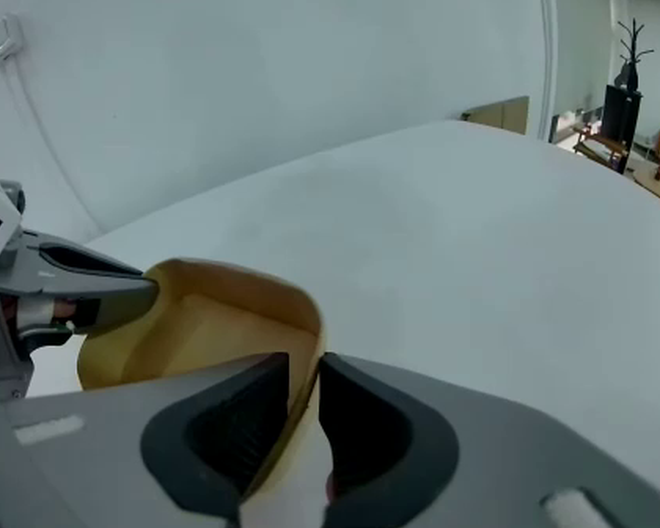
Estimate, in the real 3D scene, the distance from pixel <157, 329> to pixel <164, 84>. 46.2 cm
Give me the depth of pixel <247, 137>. 44.4 cm
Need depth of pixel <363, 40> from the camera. 41.4 cm
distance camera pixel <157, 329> 15.1 cm
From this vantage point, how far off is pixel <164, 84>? 31.3 cm
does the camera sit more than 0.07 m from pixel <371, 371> Yes
